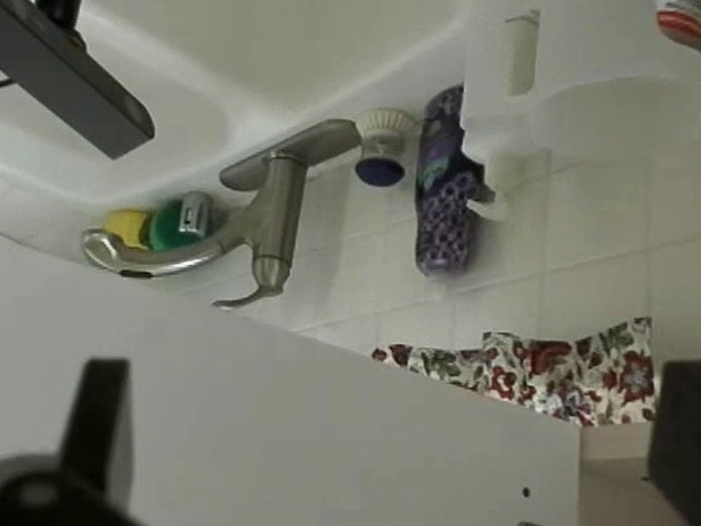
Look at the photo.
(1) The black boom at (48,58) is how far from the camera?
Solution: 55.3 centimeters or so.
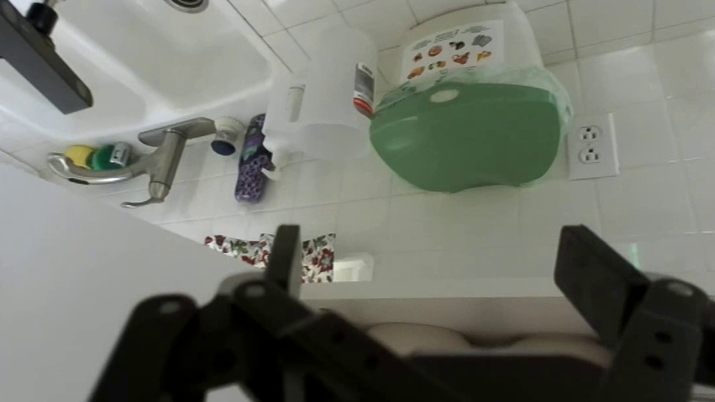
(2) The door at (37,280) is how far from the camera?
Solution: 33.6 centimeters or so.
